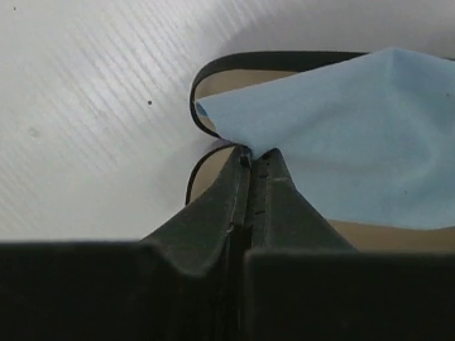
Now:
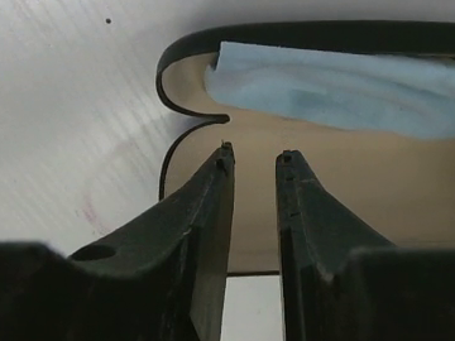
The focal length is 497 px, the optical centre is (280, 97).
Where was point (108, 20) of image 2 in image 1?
[149, 102]
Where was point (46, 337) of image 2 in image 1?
on the gripper
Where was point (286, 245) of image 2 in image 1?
on the gripper
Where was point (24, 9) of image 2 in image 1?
[88, 103]
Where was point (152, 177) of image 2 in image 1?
hidden
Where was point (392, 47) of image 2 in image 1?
moved
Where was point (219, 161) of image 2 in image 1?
on the gripper
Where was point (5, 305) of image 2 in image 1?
on the gripper
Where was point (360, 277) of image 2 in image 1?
on the gripper
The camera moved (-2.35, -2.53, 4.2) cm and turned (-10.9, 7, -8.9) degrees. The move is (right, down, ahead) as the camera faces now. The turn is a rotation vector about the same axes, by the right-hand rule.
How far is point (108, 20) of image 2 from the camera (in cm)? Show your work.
In image 1: (149, 102)
Lens distortion: small
With the camera's turn undone = (149, 102) rotated by (10.9, -7, 8.9) degrees = (87, -22)
Shift in y = -22 − 20 = -42 px
Pixels from centre = -22 − 97 = -119 px
Depth = (focal length × move down − pixels from centre × move ahead) ÷ shift = (497 × (-2.53) − (-119) × 4.2) ÷ (-42) = (-1257.41 − (-499.8)) ÷ (-42) = -757.61 ÷ (-42) = 18.0 cm
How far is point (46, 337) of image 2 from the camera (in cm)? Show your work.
In image 1: it moves with the camera, so can't triangulate
Estimated depth ≈ 3.5 cm
